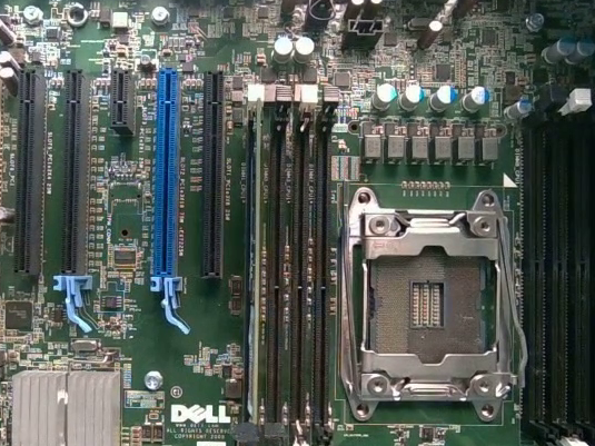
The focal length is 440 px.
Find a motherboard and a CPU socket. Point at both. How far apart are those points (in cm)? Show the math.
Motherboard: pixel (222, 219), depth ≈ 19.7 cm
CPU socket: pixel (425, 321), depth ≈ 19.4 cm
Gap in the image plane ≈ 10.1 cm
Depth gap = 19.7 − 19.4 = 0.3 cm
Total distance = √(gap in the image plane² + depth gap²) = √(10.1² + 0.3²) = 10.1 cm
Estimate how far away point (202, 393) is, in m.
0.196
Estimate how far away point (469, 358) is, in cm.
19.1
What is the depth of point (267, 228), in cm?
19.7
